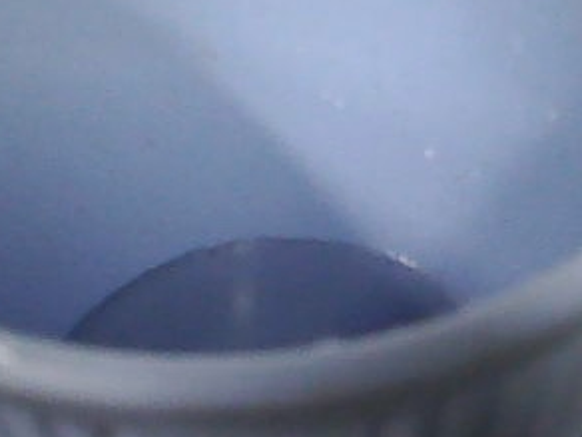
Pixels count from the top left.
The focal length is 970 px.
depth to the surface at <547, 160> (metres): 0.108
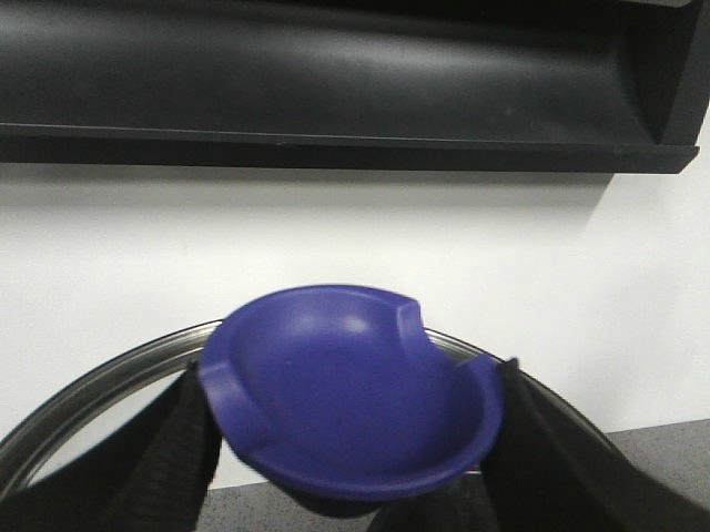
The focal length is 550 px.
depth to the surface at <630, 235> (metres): 0.516
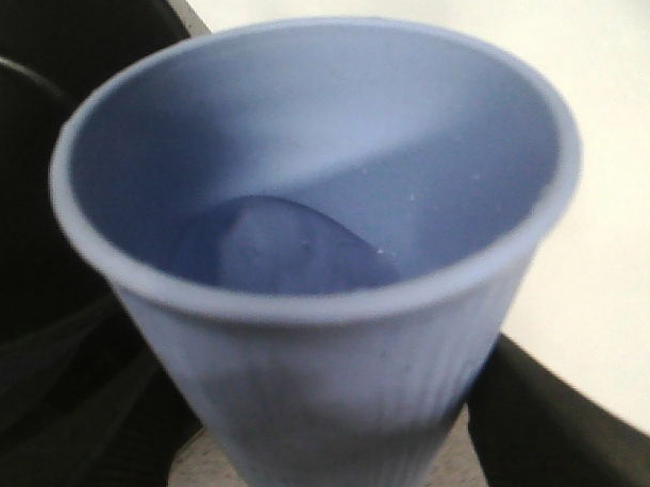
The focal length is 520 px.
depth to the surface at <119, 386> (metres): 0.092
